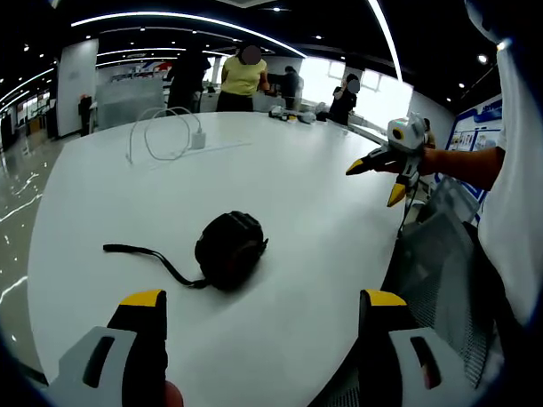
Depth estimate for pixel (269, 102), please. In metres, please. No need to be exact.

1.57 m

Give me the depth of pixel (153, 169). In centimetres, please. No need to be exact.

41 cm

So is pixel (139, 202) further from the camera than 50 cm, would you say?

Nope

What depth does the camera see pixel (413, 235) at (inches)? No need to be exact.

13 in

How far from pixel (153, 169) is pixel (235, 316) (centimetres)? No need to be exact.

41 cm

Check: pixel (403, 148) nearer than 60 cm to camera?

Yep

